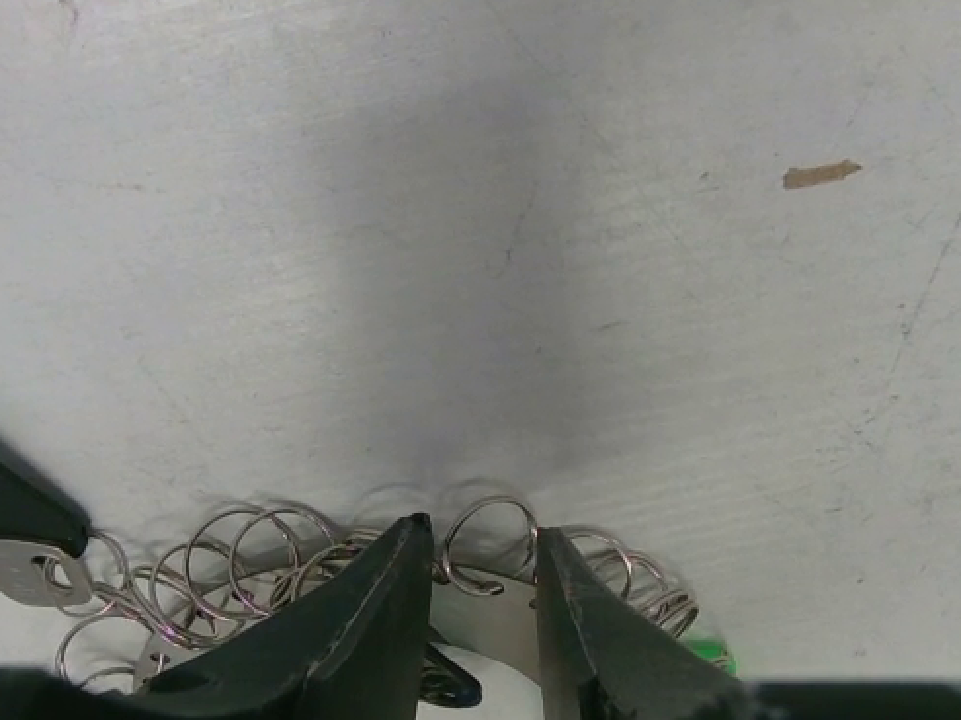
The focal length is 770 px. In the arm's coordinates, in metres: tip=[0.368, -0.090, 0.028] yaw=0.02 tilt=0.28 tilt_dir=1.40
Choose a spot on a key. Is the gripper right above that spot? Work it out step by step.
Key: pixel (8, 568)
Spot straight below the gripper: (479, 490)
Gap right in the image ≈ -0.101 m
Gap up in the image ≈ -0.016 m
Image right, in the arm's axes = (cos(yaw), sin(yaw)) = (cos(0.02), sin(0.02)) = (1.000, 0.020)
Image up, in the arm's axes = (-sin(yaw), cos(yaw)) = (-0.020, 1.000)
Move = gap right × image right + gap up × image up = -0.101 × (1.000, 0.020) + (-0.016) × (-0.020, 1.000) = (-0.101, -0.018) m
Target = tip + move = (0.368, -0.090) + (-0.101, -0.018) = (0.267, -0.108) m
Length of the move = √((-0.101)² + (-0.018)²) = 0.103 m
Lined up (within 0.02 m)? 0.103 ≥ 0.02, so no
